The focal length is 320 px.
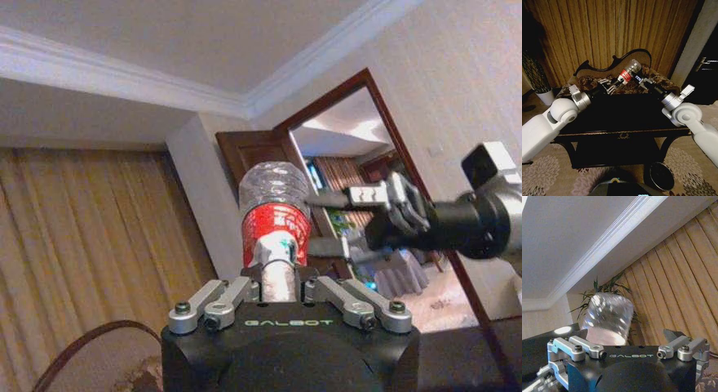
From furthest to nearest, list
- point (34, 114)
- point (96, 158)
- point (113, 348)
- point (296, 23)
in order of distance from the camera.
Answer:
point (96, 158), point (296, 23), point (34, 114), point (113, 348)

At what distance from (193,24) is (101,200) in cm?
137.2

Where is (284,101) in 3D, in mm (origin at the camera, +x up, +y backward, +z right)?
(825, -2701, 184)

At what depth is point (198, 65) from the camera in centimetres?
221.5

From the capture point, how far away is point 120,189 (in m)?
2.50

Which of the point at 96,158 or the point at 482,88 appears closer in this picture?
the point at 482,88

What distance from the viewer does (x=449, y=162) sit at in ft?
6.70

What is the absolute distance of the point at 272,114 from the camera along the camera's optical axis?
2785mm

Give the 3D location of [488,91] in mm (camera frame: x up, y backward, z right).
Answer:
(647, -1896, 1350)

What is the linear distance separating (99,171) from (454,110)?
98.77 inches

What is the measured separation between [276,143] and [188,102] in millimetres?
763

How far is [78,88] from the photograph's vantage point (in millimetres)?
1653

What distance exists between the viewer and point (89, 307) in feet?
6.45

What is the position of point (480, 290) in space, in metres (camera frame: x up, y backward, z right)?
(-0.568, -1.991, 1.368)

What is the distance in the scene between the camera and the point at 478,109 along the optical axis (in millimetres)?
1935

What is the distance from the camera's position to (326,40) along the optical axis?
2384 mm

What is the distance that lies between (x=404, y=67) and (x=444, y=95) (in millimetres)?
326

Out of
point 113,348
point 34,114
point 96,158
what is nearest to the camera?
point 113,348

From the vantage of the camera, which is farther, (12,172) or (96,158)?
(96,158)

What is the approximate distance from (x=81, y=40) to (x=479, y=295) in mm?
2739

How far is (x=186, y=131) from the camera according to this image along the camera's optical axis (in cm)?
246.6

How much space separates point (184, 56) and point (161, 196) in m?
1.20

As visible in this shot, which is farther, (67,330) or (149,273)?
(149,273)
